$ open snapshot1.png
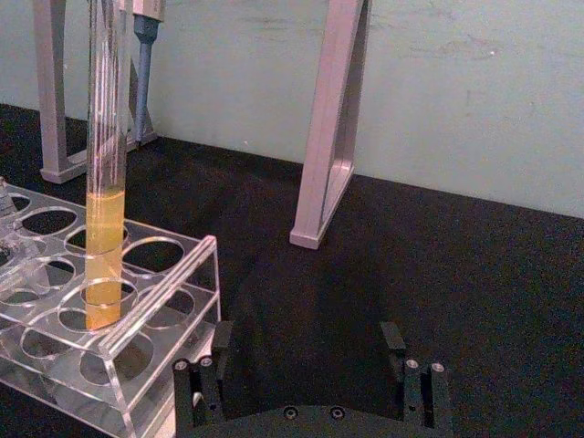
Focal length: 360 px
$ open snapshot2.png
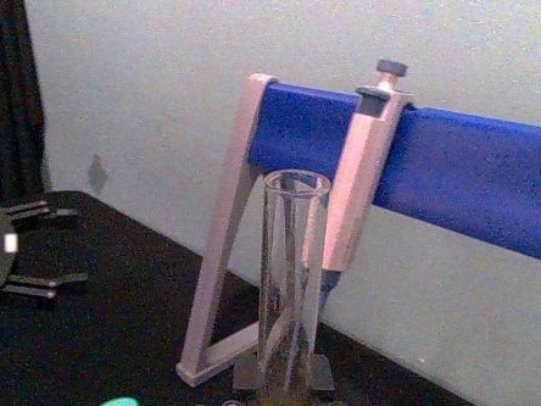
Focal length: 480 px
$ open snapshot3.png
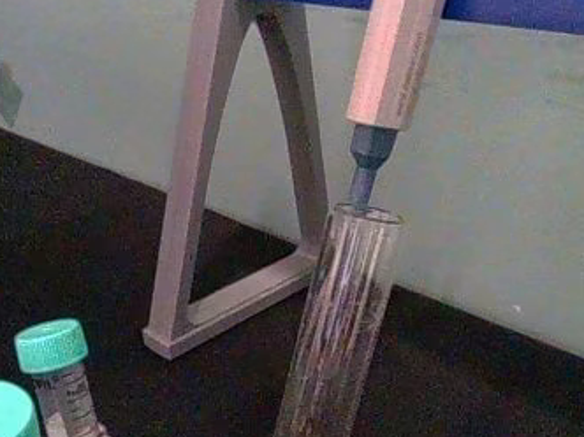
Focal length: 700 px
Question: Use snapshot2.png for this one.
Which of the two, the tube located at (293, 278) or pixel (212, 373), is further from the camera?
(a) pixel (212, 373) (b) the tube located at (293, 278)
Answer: a

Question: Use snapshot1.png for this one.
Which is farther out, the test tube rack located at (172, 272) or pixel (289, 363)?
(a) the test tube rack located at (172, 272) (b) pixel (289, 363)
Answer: b

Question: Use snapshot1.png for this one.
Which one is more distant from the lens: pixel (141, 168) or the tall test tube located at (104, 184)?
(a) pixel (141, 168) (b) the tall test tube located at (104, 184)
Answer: a

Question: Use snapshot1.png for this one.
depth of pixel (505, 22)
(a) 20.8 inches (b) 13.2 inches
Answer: b

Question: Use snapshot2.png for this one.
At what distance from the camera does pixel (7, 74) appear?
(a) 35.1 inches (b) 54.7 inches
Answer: a

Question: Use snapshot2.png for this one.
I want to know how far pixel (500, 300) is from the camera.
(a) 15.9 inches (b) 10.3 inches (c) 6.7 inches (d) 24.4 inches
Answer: a

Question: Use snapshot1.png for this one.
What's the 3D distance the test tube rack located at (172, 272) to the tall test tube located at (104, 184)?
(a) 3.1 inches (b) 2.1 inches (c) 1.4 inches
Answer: b

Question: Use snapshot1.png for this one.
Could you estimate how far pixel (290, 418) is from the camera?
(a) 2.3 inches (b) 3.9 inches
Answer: b

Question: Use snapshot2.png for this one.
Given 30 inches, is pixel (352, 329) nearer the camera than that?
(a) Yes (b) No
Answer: a

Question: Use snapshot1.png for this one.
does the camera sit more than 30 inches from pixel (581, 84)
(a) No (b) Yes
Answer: a

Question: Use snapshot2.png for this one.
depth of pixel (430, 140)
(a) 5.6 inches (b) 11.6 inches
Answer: b

